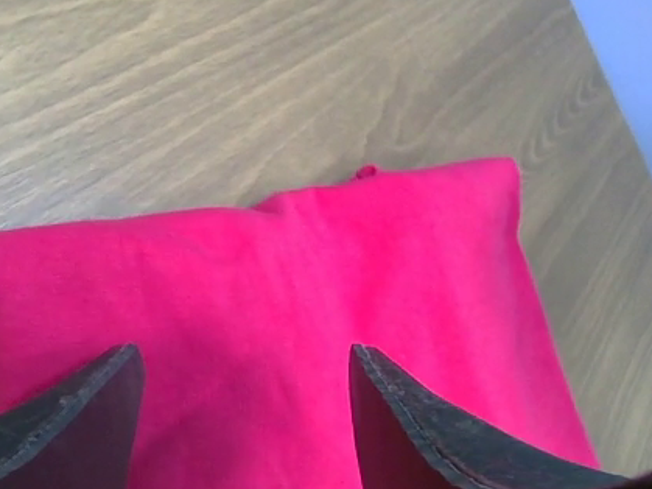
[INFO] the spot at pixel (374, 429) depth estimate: 5 in
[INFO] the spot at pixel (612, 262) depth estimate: 17 in
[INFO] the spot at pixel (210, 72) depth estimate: 9 in
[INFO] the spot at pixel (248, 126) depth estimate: 10 in
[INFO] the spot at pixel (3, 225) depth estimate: 7 in
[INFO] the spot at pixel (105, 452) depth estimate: 4 in
